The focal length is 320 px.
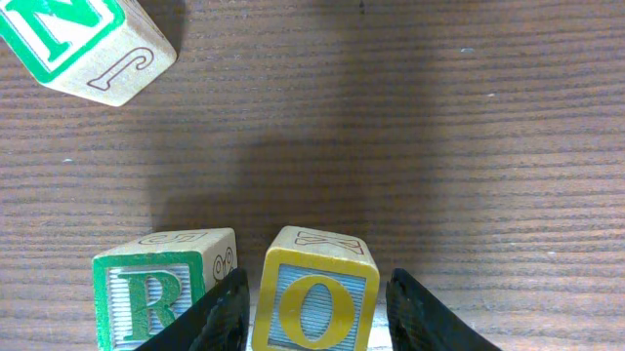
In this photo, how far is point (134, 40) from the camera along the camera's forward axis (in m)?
0.088

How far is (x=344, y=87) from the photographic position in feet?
0.358

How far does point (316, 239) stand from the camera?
0.096 meters

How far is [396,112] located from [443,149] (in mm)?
20

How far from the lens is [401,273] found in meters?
0.086

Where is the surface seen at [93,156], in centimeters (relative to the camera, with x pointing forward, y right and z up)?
(11.2, -7.9, 0.7)

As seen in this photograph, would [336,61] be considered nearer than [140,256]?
No

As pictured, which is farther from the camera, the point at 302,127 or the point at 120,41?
the point at 302,127

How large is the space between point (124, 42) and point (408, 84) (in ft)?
0.286

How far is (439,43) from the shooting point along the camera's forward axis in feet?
0.353

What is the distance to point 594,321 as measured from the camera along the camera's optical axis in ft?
0.357

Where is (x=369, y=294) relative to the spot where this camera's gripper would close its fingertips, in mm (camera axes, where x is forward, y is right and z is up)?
(-15, 15, 3)

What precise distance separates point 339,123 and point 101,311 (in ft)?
0.289

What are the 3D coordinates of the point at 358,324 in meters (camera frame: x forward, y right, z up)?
(0.081, 0.011, -0.038)

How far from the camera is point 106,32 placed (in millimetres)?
81

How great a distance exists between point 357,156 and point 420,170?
0.022 m

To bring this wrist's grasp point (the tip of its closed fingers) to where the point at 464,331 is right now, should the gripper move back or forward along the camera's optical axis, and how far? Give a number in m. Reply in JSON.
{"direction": "back", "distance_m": 0.037}

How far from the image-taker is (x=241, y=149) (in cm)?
11.1

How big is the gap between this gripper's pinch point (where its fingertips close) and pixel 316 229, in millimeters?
22

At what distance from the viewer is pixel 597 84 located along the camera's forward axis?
0.349 feet

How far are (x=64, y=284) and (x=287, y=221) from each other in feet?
0.278

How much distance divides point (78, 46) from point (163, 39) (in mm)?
26

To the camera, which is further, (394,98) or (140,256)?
(394,98)

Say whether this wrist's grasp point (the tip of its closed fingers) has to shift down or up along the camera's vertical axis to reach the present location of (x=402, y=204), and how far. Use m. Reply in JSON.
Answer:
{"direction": "up", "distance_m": 0.024}

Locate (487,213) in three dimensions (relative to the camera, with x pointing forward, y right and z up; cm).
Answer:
(10.9, 5.9, -1.3)
